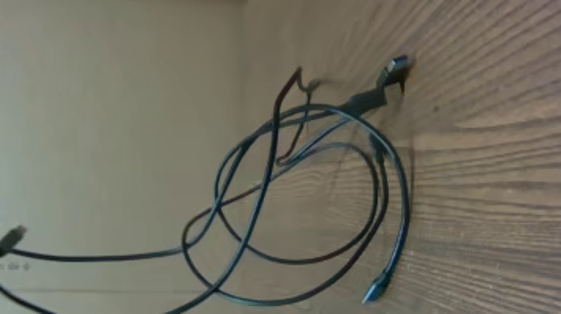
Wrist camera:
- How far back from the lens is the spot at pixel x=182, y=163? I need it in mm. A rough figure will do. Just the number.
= 1042
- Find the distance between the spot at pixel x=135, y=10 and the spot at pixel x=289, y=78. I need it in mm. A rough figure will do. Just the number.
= 519
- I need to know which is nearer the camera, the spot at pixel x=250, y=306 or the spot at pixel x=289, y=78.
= spot at pixel x=289, y=78
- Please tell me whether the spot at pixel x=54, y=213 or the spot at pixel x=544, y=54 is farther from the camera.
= spot at pixel x=54, y=213
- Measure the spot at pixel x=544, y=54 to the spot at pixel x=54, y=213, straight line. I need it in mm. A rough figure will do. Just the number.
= 919
